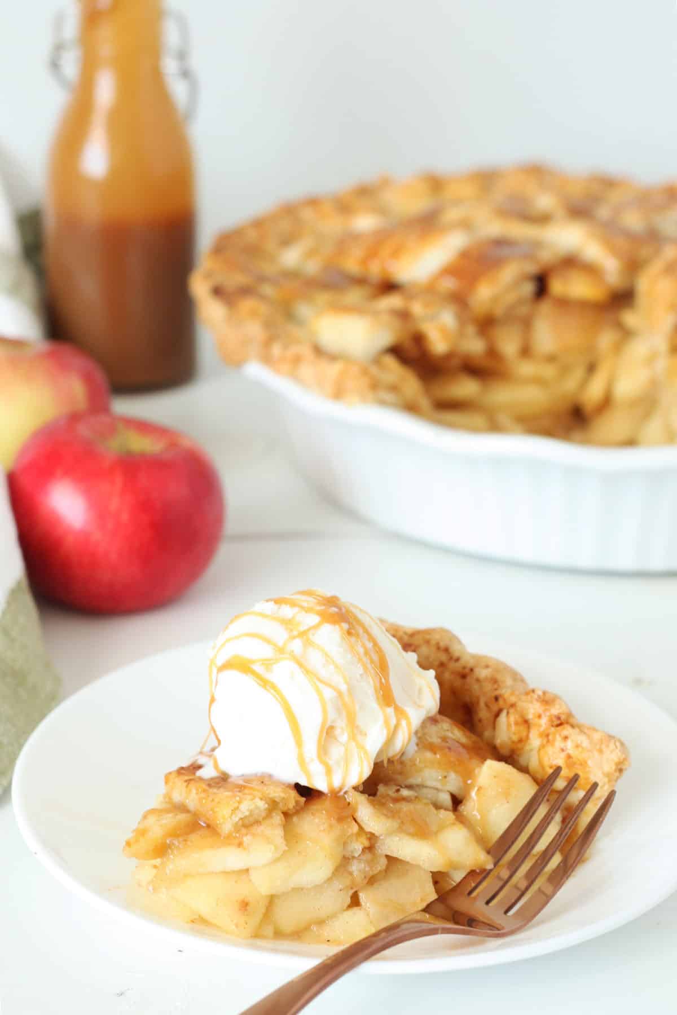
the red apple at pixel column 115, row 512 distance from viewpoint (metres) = 0.674
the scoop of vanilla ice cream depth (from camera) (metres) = 0.508
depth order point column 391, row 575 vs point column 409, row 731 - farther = point column 391, row 575
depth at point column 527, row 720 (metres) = 0.537
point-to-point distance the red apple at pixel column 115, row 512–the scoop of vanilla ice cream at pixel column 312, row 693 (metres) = 0.186
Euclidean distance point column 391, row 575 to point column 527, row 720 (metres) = 0.205
